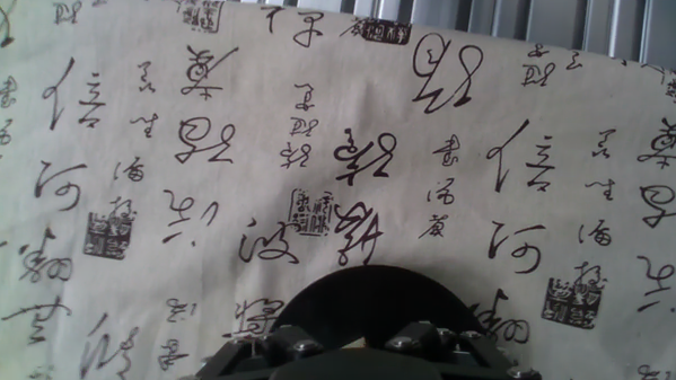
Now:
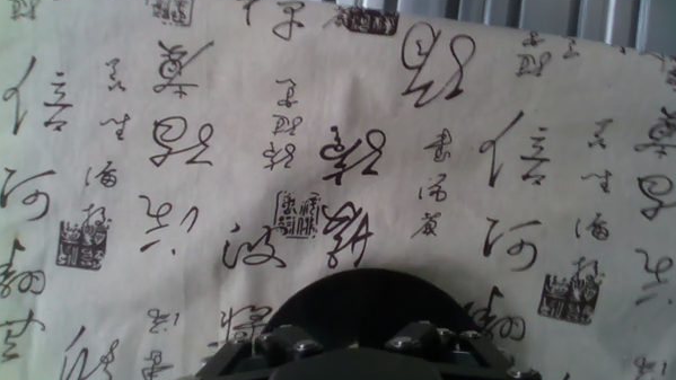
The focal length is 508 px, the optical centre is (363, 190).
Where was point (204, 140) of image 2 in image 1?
[226, 139]
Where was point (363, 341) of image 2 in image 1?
[369, 338]
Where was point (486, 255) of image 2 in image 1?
[491, 257]
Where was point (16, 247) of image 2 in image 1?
[47, 235]
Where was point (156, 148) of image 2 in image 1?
[181, 146]
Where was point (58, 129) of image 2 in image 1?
[91, 125]
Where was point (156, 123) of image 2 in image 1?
[182, 123]
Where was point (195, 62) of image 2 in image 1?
[221, 66]
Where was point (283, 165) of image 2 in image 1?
[299, 164]
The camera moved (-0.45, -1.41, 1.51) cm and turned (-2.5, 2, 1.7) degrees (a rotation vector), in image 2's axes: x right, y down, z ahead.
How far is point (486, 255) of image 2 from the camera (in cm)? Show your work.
In image 1: (491, 257)
Lens distortion: small
With the camera's turn undone = (491, 257) rotated by (2.5, -2, -1.7) degrees = (473, 231)
Parallax in y = 231 - 255 = -24 px
Pixels from centre = 231 - 190 = 41 px
Depth = (focal length * move down - pixels from centre * move ahead) / parallax = (508 * (-1.41) - 41 * 1.51) / (-24) = (-716.28 - 61.91) / (-24) = -778.19 / (-24) = 32.4 cm
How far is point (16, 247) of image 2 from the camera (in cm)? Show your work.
In image 1: (47, 235)
Lens distortion: small
With the camera's turn undone = (47, 235) rotated by (2.5, -2, -1.7) degrees = (24, 223)
Parallax in y = 223 - 247 = -24 px
Pixels from centre = 223 - 190 = 33 px
Depth = (focal length * move down - pixels from centre * move ahead) / parallax = (508 * (-1.41) - 33 * 1.51) / (-24) = (-716.28 - 49.83) / (-24) = -766.11 / (-24) = 31.9 cm
